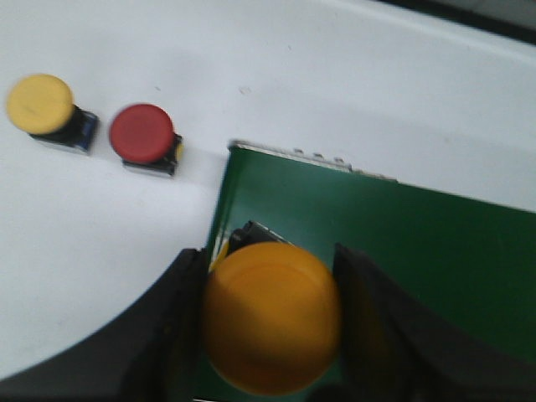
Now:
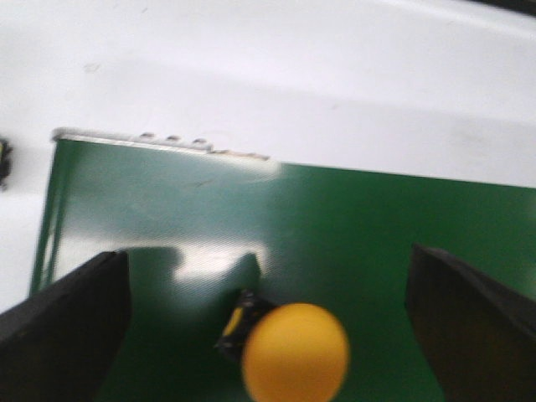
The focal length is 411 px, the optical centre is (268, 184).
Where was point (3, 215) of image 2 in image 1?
[168, 200]
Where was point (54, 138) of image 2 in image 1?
[231, 146]
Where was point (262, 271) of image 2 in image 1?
hidden
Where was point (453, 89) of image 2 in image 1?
out of view
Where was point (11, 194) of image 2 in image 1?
[176, 181]
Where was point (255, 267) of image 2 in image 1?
hidden
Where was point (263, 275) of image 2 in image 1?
hidden
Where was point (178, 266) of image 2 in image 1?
hidden
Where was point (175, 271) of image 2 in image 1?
hidden
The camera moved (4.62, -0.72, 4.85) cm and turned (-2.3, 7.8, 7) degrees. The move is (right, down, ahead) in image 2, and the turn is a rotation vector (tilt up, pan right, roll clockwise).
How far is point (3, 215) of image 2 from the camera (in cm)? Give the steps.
Same point in image 1: (168, 200)
Lens distortion: small
With the camera's turn undone = (168, 200) rotated by (2.3, -7.8, -7) degrees = (108, 200)
Shift in x = 108 - 3 = 105 px
Pixels from centre = 108 - 268 = -160 px
Depth = (focal length * move right - pixels from centre * move ahead) / shift = (411 * 4.62 - (-160) * 4.85) / 105 = (1898.82 - (-776)) / 105 = 2674.82 / 105 = 25.5 cm
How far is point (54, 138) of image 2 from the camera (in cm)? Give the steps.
Same point in image 1: (231, 146)
Lens distortion: small
With the camera's turn undone = (231, 146) rotated by (2.3, -7.8, -7) degrees = (168, 137)
Shift in x = 168 - 54 = 114 px
Pixels from centre = 168 - 268 = -100 px
Depth = (focal length * move right - pixels from centre * move ahead) / shift = (411 * 4.62 - (-100) * 4.85) / 114 = (1898.82 - (-485)) / 114 = 2383.82 / 114 = 20.9 cm
